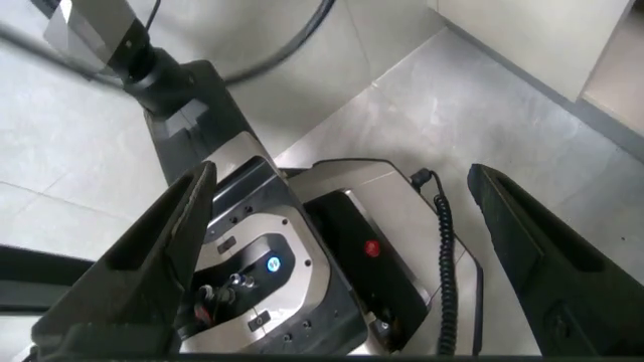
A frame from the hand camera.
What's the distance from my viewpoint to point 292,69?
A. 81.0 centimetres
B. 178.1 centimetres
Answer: A. 81.0 centimetres
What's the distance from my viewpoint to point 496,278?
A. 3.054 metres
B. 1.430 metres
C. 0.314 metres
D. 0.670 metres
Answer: D. 0.670 metres
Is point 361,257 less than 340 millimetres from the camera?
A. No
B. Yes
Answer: A. No
